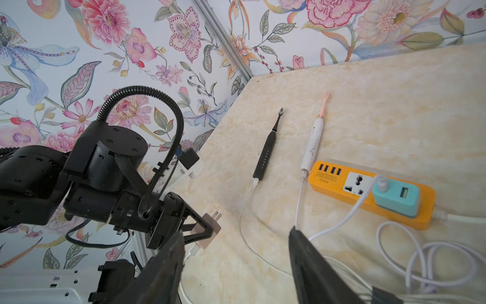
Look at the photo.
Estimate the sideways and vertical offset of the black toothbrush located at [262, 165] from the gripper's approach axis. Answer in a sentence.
It's 2.3 inches to the right and 5.6 inches down in the gripper's frame.

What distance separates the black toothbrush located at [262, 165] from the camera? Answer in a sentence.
The camera is separated from the black toothbrush located at [262, 165] by 16.7 inches.

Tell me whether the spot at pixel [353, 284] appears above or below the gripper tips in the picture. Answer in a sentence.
In the picture, the spot at pixel [353, 284] is below the gripper tips.

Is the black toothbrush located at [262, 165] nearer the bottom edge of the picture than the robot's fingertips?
No.

